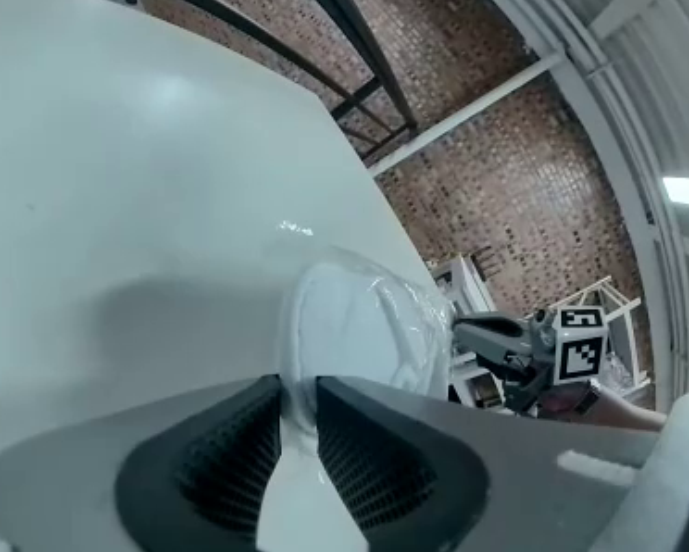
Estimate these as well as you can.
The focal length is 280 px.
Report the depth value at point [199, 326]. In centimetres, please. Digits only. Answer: 13.8
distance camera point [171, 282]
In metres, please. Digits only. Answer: 0.132
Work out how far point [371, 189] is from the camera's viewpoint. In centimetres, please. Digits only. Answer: 56.2
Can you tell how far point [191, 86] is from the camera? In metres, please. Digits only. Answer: 0.206
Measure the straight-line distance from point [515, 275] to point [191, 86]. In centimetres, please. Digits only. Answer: 325.9
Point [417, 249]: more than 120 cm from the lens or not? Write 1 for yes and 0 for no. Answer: 1
